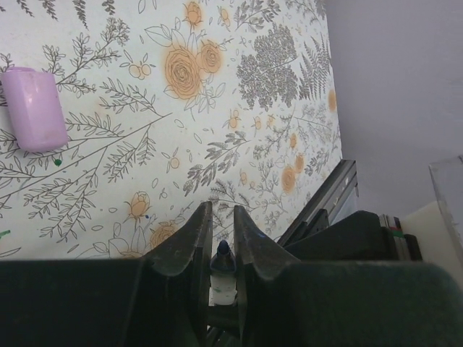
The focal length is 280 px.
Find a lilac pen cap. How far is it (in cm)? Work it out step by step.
Position in the image: (30, 90)
Endpoints: (24, 67), (44, 150)
Span in the image = sqrt((44 - 24)^2 + (150 - 67)^2) = 85 px
Real span: about 4.2 cm
Depth = focal length * real span / span in the image = 280 * 4.2 / 85 = 13.8 cm
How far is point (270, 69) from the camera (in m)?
0.35
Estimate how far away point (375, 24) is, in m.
0.49
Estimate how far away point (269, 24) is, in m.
0.34
